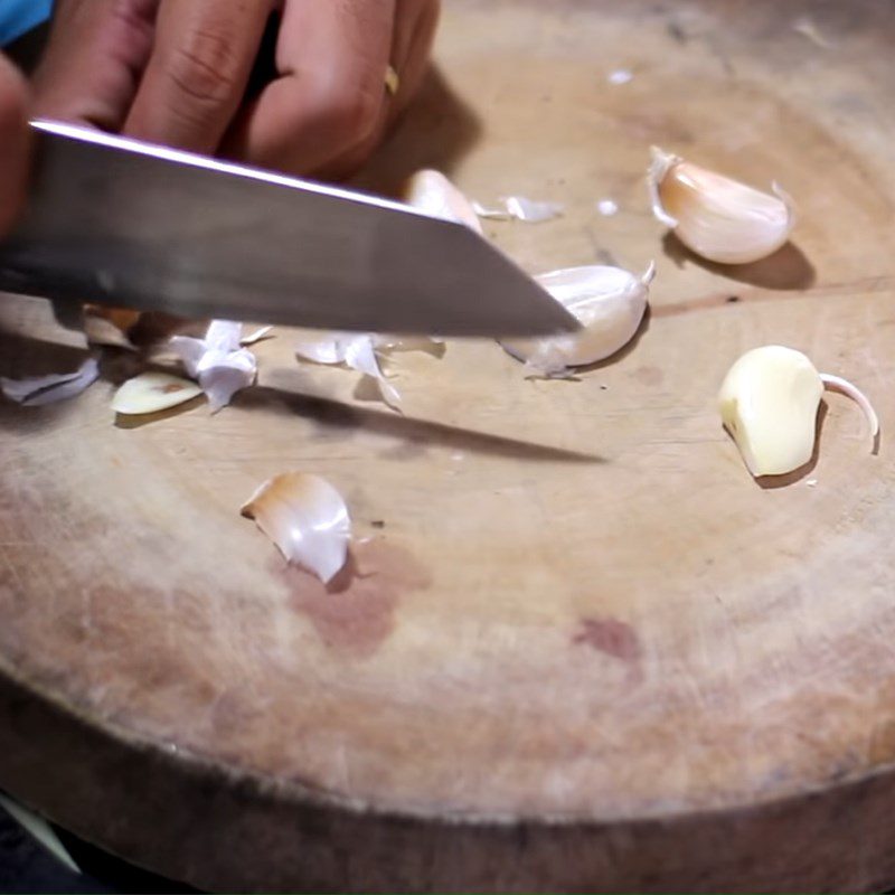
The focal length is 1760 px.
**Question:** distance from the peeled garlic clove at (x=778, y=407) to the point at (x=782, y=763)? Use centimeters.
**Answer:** 7.7

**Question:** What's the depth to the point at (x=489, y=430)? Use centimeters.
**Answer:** 34.3

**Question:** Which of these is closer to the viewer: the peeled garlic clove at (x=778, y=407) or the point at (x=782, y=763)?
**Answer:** point at (x=782, y=763)

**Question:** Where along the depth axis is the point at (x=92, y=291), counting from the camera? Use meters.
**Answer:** 0.349

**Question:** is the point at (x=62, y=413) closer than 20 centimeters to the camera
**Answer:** No

